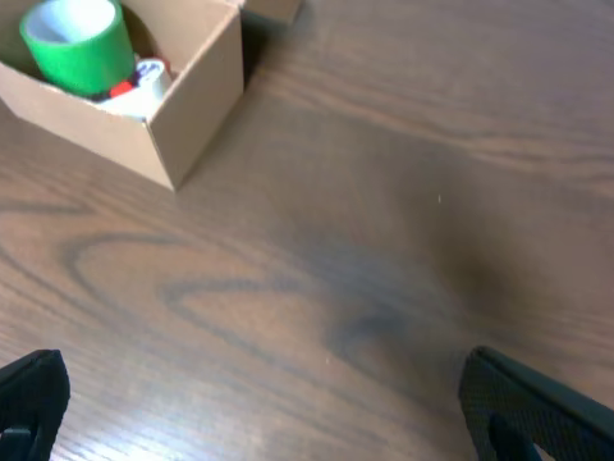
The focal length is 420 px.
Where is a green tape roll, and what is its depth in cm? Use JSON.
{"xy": [73, 30], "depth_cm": 37.5}
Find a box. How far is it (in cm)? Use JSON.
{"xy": [186, 30], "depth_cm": 40.2}
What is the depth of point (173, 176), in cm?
36.5
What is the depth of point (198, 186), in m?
0.382
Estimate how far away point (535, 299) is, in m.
0.337
